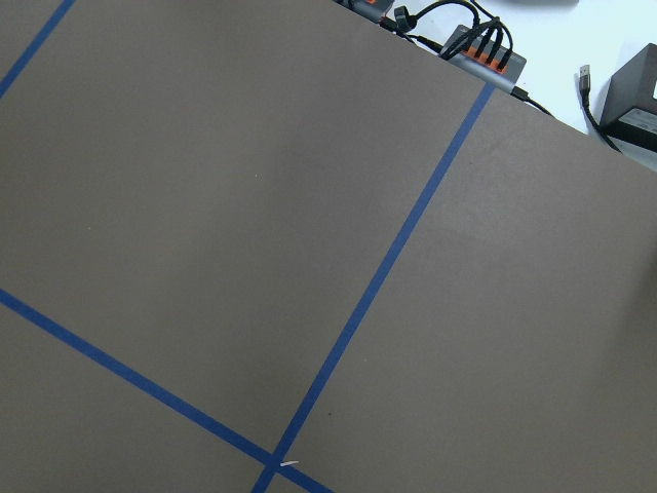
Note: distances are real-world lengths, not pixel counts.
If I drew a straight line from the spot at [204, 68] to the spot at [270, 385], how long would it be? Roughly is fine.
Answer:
0.30m
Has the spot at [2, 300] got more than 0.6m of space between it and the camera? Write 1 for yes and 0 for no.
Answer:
0
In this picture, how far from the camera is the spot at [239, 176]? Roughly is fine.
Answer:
0.44m
